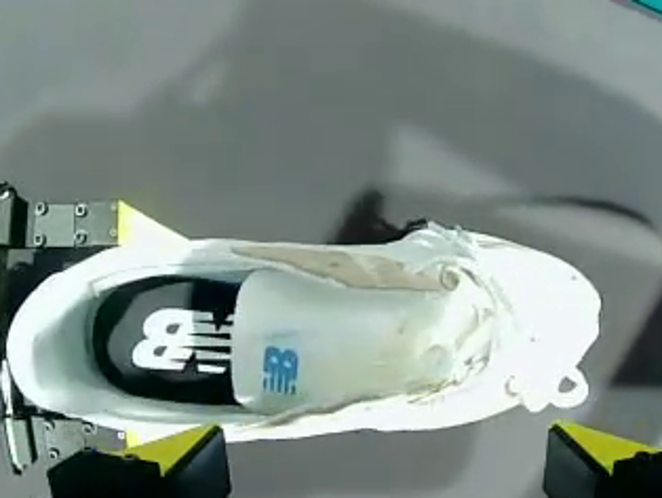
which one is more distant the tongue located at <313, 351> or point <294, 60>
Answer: Point <294, 60> is deeper.
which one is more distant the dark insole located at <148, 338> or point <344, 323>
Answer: The dark insole located at <148, 338> is deeper.
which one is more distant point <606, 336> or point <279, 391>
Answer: Point <606, 336> is deeper.
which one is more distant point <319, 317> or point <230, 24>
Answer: Point <230, 24> is deeper.
